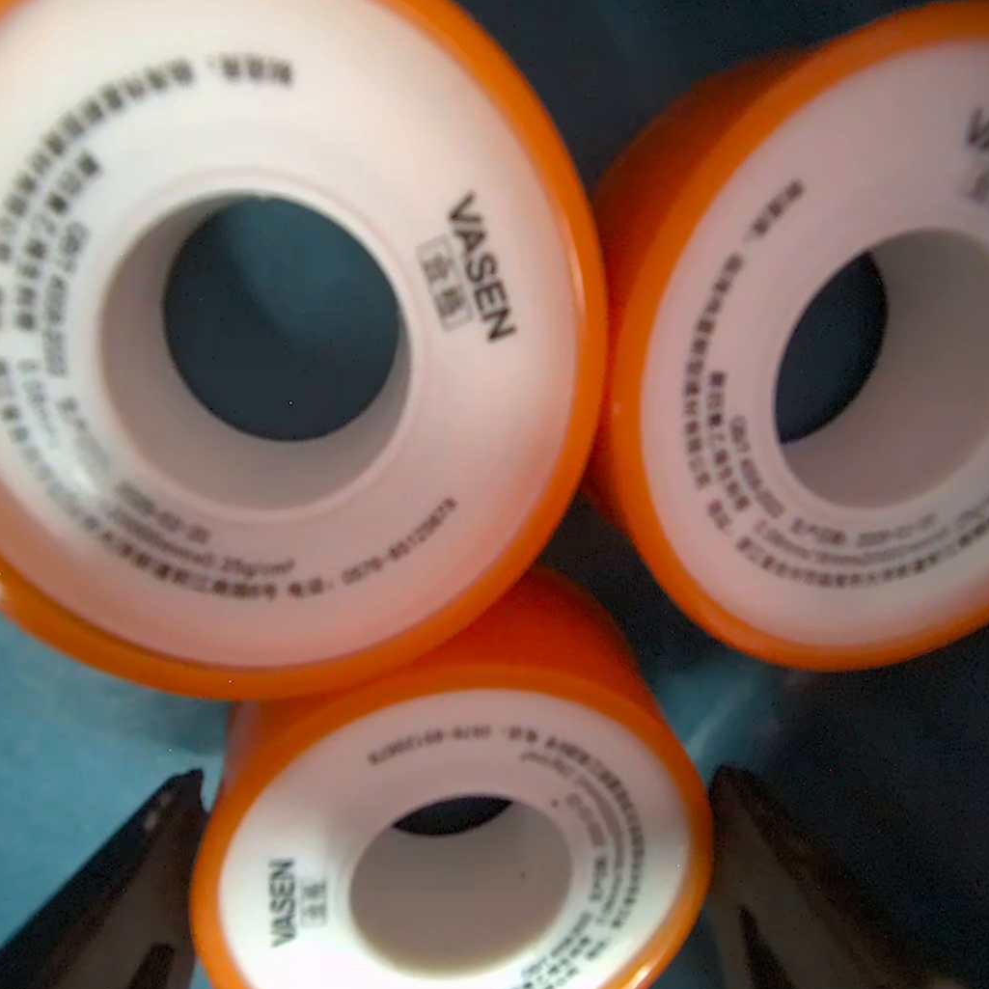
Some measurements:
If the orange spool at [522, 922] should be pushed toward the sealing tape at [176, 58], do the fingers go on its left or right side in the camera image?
right
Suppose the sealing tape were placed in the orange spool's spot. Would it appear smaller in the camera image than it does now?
yes
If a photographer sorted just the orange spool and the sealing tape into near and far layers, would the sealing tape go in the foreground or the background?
the foreground
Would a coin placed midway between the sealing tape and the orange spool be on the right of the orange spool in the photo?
no
